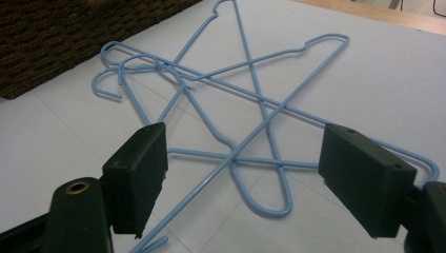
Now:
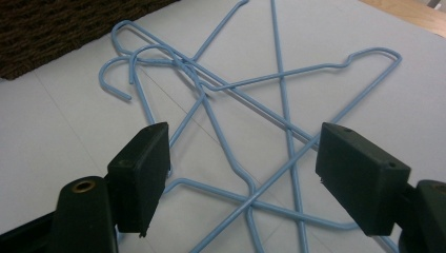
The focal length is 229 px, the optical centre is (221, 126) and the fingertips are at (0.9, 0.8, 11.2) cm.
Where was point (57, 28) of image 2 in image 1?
[53, 51]
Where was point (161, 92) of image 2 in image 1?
[148, 90]
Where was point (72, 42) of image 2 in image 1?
[66, 63]
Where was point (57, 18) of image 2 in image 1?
[52, 42]
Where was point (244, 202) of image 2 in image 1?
[227, 158]
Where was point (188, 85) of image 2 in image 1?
[171, 82]
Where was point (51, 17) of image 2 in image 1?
[47, 41]
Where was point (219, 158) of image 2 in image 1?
[202, 131]
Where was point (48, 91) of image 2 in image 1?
[46, 103]
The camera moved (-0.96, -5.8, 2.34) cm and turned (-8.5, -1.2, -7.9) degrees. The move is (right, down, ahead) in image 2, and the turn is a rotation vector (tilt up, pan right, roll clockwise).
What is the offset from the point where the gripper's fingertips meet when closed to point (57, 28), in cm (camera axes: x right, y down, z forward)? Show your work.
Match in image 1: (53, 51)
Lens distortion: small
Corrected for the turn = (53, 51) rotated by (8.5, 1.2, 7.9) degrees = (64, -11)
Shift in y = -11 - 28 = -39 px
Pixels from centre = -11 - 126 = -137 px
Depth = (focal length · move down - pixels from centre · move ahead) / shift = (229 · (-5.8) - (-137) · 2.34) / (-39) = (-1328.2 - (-320.58)) / (-39) = -1007.62 / (-39) = 25.8 cm
Right of the camera ≈ -18.7 cm
Down from the camera ≈ -11.2 cm
From the fingertips = (right, down, depth) - fingertips = (-18.7, -11.2, 25.8) - (0.9, 0.8, 11.2) = (-19.6, -12.0, 14.6) cm
Would the fingertips close on that exact spot? no
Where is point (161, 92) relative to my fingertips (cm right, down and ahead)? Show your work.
Match in image 1: (148, 90)
Lens distortion: small
Corrected for the turn = (148, 90) rotated by (8.5, 1.2, 7.9) degrees = (159, 45)
Shift in y = 45 - 92 = -47 px
Pixels from centre = 45 - 126 = -81 px
Depth = (focal length · move down - pixels from centre · move ahead) / shift = (229 · (-5.8) - (-81) · 2.34) / (-47) = (-1328.2 - (-189.54)) / (-47) = -1138.66 / (-47) = 24.2 cm
Right of the camera = (x - centre x) · depth / focal length = (161 - 221) · 24.2 / 229 = -6.3 cm
Down from the camera = (y - centre y) · depth / focal length = (92 - 126) · 24.2 / 229 = -3.6 cm
From the fingertips = (right, down, depth) - fingertips = (-6.3, -3.6, 24.2) - (0.9, 0.8, 11.2) = (-7.2, -4.4, 13.0) cm
Would the fingertips close on that exact spot? no
